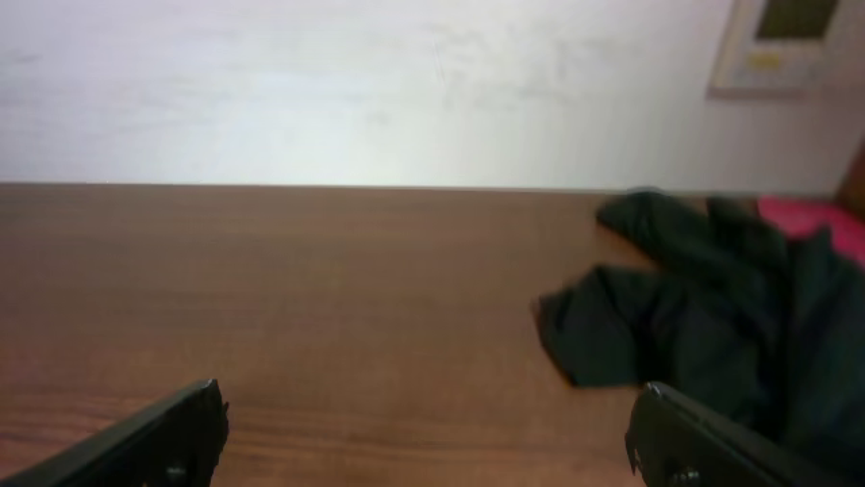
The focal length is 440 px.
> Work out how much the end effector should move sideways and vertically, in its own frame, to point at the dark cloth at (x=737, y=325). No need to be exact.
Right: 23 centimeters, down: 12 centimeters
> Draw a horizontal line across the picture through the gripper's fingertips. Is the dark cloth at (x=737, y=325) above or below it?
Above
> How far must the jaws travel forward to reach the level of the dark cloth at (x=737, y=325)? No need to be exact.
21 centimeters
